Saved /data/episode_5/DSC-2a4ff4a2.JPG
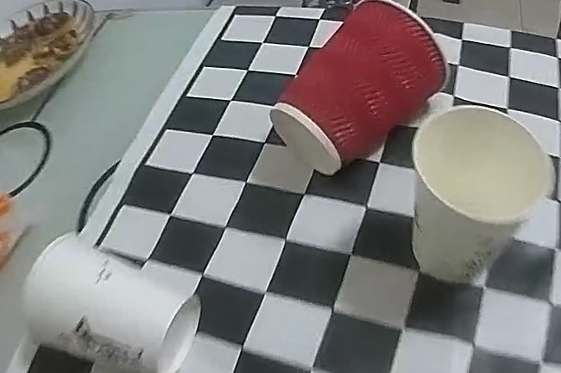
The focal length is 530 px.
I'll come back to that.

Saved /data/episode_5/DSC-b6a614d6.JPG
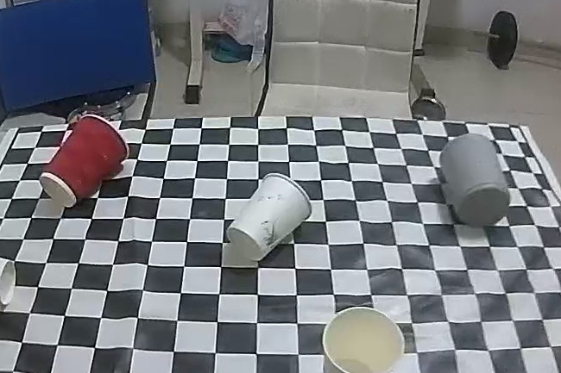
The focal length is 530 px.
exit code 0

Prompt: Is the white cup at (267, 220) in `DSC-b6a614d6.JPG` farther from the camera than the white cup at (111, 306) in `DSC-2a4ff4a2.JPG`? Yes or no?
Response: yes

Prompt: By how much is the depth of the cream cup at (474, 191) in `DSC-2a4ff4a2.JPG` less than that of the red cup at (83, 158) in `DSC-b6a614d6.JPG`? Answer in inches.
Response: 17.1

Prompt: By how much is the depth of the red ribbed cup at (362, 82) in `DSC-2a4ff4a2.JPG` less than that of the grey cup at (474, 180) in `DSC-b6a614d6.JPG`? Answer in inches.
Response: 11.9

